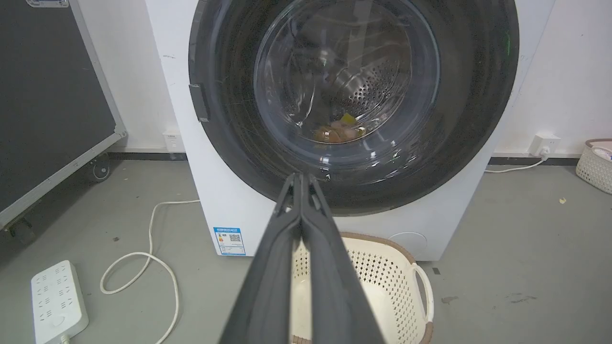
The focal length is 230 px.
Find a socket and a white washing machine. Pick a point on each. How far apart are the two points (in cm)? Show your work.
Socket: at (545, 140), depth: about 97.5 cm
White washing machine: at (349, 91), depth: about 43.5 cm
Gap in the image plane: about 97.3 cm
Depth gap = 97.5 - 43.5 = 54.0 cm
Distance = sqrt(gap in the image plane^2 + depth gap^2) = sqrt(97.3^2 + 54.0^2) = 111.3 cm
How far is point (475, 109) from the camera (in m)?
0.361
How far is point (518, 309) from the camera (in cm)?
54.3
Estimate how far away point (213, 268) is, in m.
0.653
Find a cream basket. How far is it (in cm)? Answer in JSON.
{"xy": [387, 269], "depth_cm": 56.0}
